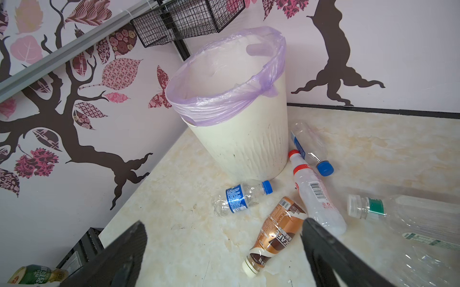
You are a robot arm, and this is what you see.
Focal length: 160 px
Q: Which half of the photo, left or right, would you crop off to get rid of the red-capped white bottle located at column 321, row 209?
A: Right.
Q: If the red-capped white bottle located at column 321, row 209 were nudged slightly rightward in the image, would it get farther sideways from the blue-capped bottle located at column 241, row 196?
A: Yes.
